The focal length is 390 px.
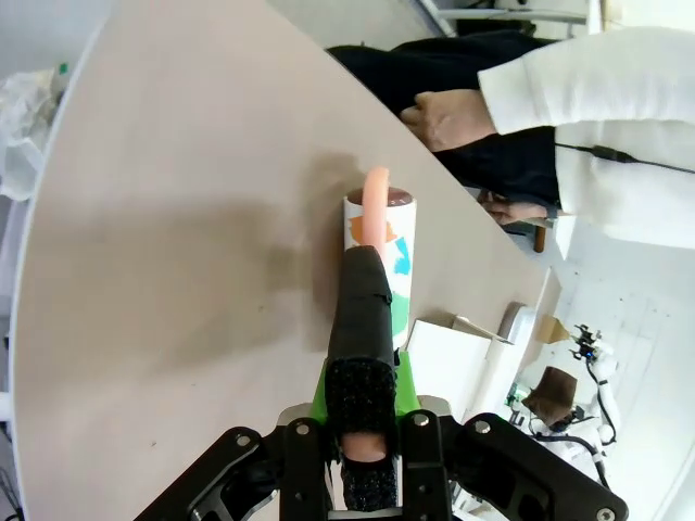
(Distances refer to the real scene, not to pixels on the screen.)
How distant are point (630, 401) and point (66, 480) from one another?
4075mm

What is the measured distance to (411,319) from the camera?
378 mm

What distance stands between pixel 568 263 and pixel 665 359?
4.584 feet

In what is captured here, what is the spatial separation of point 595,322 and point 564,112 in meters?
3.625

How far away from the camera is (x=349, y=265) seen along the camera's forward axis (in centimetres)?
17.6

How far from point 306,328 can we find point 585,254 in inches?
155.37

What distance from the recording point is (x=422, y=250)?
354mm

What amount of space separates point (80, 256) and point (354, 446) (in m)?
0.120

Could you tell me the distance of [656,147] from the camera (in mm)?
373

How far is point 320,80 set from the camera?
0.194 metres

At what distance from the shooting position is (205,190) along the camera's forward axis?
16.3cm

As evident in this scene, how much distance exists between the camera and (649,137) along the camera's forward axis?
1.219ft

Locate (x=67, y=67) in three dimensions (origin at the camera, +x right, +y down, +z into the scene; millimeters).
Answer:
(-101, -75, 97)

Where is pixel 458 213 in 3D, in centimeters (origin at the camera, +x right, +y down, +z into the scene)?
(10.9, -7.1, 39.7)

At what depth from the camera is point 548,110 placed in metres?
0.390

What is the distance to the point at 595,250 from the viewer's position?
3372 mm

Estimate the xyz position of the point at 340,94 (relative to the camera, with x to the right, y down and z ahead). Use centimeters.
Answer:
(-0.8, -10.7, 20.9)

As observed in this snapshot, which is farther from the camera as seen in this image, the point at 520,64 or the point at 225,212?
the point at 520,64

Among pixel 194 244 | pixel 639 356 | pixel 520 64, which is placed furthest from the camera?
pixel 639 356

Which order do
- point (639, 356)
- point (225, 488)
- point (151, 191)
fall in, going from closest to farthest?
point (225, 488)
point (151, 191)
point (639, 356)

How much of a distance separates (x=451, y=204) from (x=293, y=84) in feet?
0.764

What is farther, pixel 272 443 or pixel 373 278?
pixel 373 278

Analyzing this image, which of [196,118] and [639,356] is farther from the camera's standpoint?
[639,356]
